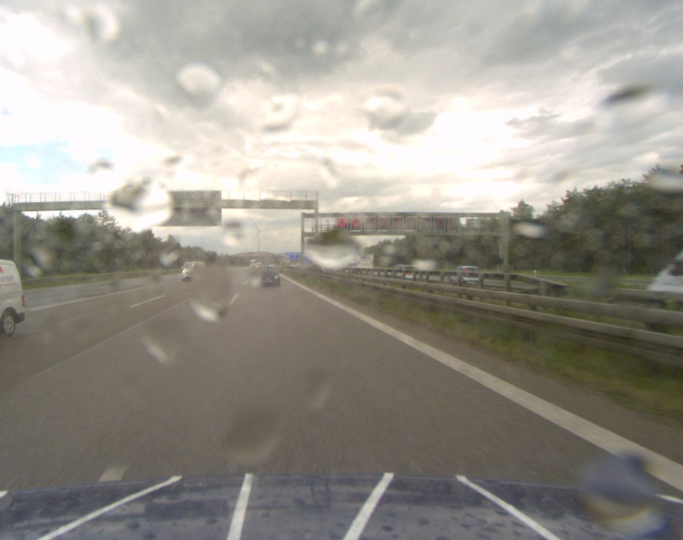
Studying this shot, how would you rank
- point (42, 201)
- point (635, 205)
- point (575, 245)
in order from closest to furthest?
1. point (42, 201)
2. point (635, 205)
3. point (575, 245)

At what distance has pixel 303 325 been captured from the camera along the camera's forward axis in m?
10.6

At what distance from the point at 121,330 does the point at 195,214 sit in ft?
103

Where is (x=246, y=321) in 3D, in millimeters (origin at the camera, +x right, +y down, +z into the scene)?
(-2716, 1440, 11101)

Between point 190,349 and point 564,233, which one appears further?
point 564,233

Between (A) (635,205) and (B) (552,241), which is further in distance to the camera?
(B) (552,241)

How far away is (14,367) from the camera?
593 cm

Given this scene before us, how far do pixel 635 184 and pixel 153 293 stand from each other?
63.6m

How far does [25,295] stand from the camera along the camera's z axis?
8.64 metres

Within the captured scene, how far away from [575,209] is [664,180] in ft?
36.5

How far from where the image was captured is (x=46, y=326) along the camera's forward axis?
10.2 metres

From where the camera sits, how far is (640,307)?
917 cm

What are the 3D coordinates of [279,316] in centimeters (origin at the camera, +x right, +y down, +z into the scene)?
(-196, 138, 1205)

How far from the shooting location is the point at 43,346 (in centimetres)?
762

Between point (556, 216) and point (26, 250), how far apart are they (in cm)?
8872

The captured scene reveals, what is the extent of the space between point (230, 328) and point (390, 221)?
4829 centimetres

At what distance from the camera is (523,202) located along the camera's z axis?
3420 inches

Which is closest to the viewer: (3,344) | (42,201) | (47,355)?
(47,355)

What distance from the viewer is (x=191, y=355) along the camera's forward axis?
23.2ft

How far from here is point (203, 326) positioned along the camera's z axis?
33.7 ft

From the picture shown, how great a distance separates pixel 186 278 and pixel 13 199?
19.0 metres

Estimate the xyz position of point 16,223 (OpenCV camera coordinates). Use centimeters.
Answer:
(-3853, -550, 4153)

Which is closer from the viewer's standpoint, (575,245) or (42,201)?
(42,201)
